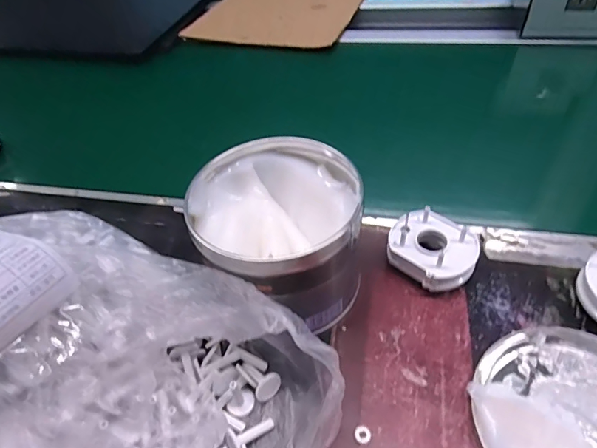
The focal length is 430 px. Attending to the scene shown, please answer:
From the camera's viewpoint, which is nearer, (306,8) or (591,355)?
(591,355)

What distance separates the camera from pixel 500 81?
718 millimetres

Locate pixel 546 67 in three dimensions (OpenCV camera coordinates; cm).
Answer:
(39.1, -24.7, 69.1)

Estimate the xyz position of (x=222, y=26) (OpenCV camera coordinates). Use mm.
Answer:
(-138, -353, 764)

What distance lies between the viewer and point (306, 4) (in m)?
0.815

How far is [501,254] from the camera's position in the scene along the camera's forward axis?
382 mm

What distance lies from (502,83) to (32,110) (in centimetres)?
72.1

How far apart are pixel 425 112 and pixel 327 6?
0.272 meters

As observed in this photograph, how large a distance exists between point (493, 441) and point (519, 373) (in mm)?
61

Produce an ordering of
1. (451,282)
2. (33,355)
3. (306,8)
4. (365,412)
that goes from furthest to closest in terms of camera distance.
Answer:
(306,8) → (451,282) → (365,412) → (33,355)

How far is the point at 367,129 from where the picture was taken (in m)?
0.821

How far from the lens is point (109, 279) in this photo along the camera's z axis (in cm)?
26.5

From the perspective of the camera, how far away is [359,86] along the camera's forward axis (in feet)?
2.501

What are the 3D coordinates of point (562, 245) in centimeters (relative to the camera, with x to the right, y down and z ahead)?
(23.1, 1.8, 38.3)

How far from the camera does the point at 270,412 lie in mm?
300

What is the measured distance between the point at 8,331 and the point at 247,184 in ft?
0.637

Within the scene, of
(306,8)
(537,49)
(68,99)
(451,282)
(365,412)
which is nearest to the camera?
(365,412)

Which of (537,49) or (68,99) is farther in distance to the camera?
(537,49)

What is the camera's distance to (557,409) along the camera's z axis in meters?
0.274

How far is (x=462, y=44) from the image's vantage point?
684 mm

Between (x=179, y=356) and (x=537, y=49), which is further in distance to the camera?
(x=537, y=49)

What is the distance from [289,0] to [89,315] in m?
0.758

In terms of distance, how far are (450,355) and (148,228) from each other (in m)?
0.302
